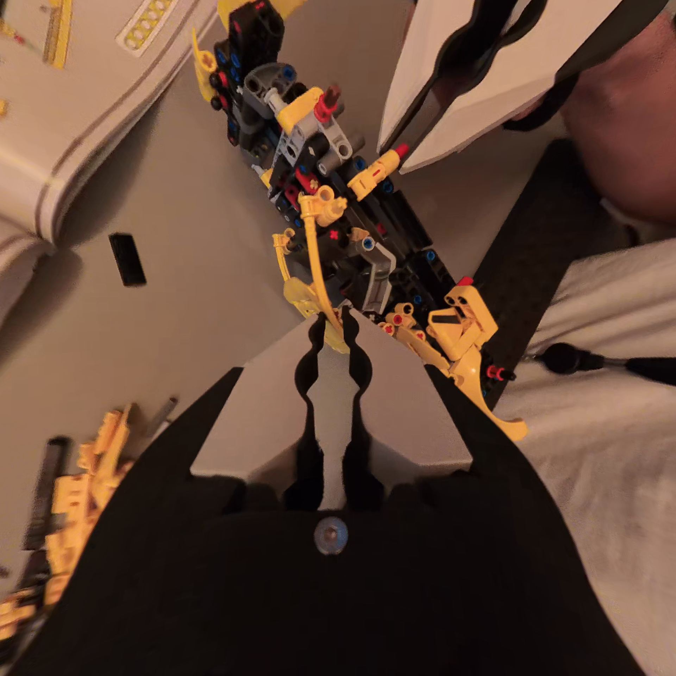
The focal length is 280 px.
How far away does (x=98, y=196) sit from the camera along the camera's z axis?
0.176 metres

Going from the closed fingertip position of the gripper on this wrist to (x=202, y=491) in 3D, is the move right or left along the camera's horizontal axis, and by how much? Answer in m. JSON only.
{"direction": "left", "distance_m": 0.029}

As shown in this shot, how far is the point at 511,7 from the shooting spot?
125 mm

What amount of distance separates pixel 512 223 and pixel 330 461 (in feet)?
0.995

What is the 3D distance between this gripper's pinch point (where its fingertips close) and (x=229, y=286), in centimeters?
10.2

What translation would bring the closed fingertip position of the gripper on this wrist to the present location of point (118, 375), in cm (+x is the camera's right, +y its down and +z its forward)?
(-14.7, 3.9, 3.8)

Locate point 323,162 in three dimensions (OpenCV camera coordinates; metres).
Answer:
(-0.006, -0.072, 0.117)

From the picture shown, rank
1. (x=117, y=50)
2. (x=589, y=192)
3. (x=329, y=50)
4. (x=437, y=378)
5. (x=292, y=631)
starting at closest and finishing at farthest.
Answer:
(x=292, y=631) < (x=437, y=378) < (x=117, y=50) < (x=329, y=50) < (x=589, y=192)

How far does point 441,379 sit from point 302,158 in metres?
0.105

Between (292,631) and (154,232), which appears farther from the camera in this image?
(154,232)

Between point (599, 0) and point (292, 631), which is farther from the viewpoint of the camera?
point (599, 0)

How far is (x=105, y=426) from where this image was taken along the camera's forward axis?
0.181 metres

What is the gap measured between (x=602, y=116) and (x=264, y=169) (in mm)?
300

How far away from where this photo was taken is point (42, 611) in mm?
184

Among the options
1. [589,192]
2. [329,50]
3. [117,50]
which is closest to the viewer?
[117,50]

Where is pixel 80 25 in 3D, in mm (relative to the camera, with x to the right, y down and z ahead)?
(-145, -177, 160)

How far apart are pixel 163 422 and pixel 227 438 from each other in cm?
16.7

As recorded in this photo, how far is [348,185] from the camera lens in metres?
0.120

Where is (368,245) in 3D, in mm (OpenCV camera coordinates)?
(15, -44, 135)

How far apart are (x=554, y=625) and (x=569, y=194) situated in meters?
0.406

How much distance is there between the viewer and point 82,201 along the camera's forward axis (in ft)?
0.569

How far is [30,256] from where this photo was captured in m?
0.154

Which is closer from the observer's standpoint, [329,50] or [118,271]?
[118,271]

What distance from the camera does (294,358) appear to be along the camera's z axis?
9.8 centimetres

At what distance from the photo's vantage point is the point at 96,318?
7.17 inches

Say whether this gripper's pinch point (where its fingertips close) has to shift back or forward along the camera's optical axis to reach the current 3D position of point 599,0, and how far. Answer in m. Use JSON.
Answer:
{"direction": "back", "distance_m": 0.047}

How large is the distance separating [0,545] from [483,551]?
28.4cm
